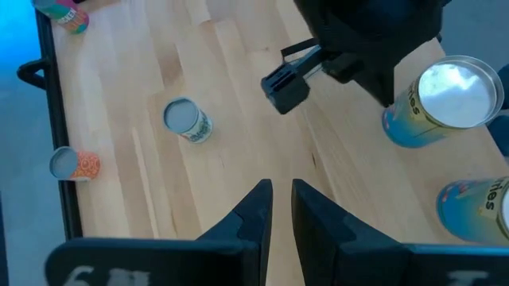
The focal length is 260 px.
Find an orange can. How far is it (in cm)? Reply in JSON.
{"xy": [75, 165], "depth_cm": 48.5}
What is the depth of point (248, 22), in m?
0.555
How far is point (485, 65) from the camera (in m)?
0.231
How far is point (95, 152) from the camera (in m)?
0.546
